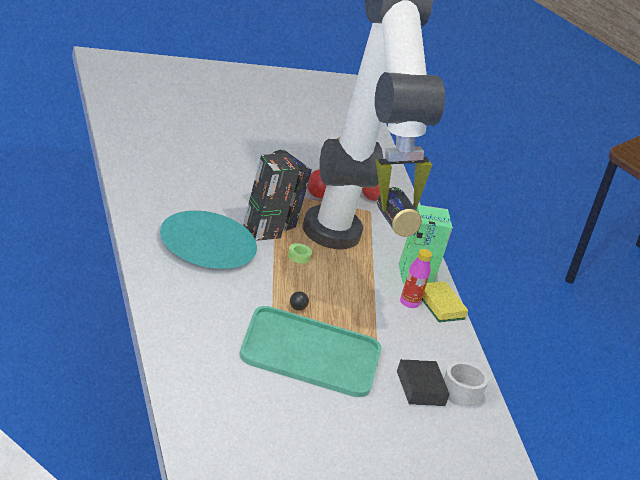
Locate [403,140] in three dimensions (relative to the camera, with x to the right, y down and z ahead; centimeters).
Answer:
(17.7, -21.1, 429.1)

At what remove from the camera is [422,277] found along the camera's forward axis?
4541 millimetres

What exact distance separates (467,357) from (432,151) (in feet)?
6.744

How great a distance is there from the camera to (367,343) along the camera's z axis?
4.429 meters

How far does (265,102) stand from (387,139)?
0.328 m

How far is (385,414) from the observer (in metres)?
4.242

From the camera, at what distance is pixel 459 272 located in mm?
5920

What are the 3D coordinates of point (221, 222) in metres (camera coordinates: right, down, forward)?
(-0.228, -0.040, 4.670)

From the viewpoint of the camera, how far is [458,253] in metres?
6.003

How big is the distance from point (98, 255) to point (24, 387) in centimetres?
64.0

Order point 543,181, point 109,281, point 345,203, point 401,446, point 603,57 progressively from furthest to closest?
point 603,57
point 543,181
point 109,281
point 345,203
point 401,446

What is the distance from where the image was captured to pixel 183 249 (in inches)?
179.30

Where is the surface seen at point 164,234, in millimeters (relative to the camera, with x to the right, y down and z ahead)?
(-352, -12, 4570)

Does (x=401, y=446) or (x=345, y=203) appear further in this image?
(x=345, y=203)

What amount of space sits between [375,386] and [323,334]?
185 millimetres

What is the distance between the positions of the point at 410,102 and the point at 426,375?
1.935 feet

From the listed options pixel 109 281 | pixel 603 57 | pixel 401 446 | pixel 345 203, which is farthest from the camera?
pixel 603 57

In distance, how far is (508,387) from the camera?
5507 mm

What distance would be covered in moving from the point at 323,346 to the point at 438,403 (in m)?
0.282

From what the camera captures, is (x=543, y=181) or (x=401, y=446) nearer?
(x=401, y=446)

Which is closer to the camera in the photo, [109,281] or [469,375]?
[469,375]

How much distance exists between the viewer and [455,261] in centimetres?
596.3

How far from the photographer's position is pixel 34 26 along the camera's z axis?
21.390 feet
